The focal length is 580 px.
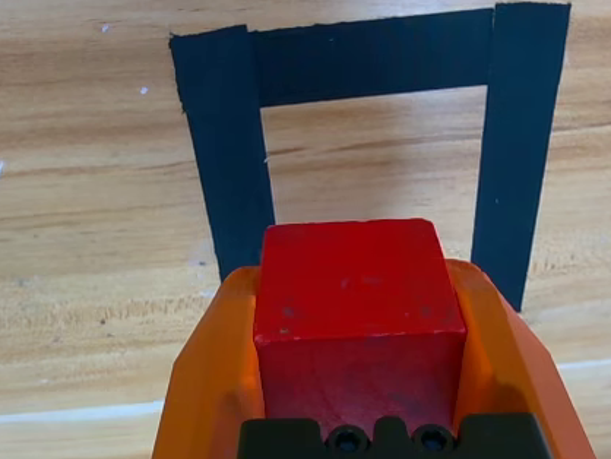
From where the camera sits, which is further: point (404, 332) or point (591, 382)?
point (591, 382)

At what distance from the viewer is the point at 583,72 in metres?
0.16

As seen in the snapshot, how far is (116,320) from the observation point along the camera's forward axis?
0.20 meters

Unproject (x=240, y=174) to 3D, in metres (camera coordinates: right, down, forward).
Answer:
(-0.019, -0.016, 0.168)

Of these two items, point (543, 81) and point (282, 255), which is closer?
point (282, 255)

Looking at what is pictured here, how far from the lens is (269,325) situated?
114mm

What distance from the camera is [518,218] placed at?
7.08 inches

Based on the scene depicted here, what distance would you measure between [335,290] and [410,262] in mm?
18

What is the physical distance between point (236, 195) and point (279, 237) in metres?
0.04

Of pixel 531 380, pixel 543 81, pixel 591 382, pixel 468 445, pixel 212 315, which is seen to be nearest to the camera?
pixel 468 445

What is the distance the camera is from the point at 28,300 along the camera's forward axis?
0.620ft

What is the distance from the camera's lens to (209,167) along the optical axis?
0.17 metres

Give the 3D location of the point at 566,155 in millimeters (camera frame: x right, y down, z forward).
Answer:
(77, -22, 169)

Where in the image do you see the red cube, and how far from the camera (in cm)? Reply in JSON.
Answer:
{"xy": [357, 322], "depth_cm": 11.3}

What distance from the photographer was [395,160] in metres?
0.17

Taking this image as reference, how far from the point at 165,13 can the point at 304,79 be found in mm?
38

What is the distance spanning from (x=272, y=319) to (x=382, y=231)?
35 mm

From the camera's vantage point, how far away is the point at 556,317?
202mm
